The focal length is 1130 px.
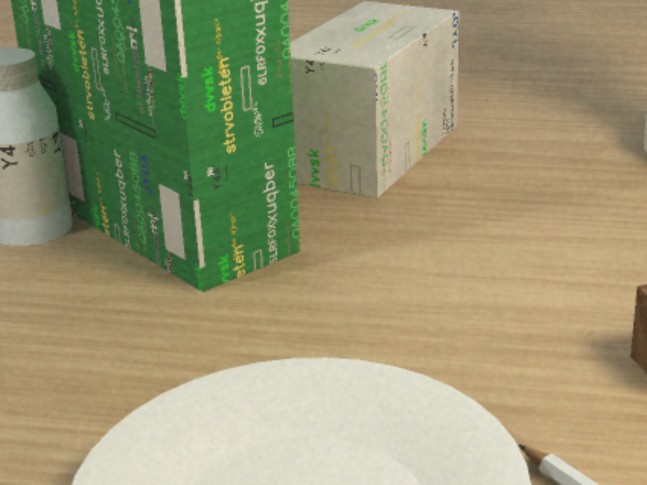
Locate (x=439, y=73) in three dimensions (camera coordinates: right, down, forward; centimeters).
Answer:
(7.0, -10.3, 68.5)

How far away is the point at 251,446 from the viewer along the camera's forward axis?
429 mm

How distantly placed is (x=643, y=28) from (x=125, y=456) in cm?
65.8

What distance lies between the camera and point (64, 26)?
0.56m

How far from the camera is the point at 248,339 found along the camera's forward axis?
0.51 metres

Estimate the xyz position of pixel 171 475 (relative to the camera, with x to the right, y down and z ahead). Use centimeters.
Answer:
(-5.4, 8.3, 41.0)

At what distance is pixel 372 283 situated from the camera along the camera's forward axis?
54.7cm

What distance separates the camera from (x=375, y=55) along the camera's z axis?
24.34 inches

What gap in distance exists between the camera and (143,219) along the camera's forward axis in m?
0.57

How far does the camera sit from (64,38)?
22.40 inches

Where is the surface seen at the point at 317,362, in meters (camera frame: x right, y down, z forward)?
(-0.002, 0.048, 0.454)

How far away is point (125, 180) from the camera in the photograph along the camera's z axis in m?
0.57

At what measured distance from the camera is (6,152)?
574 millimetres
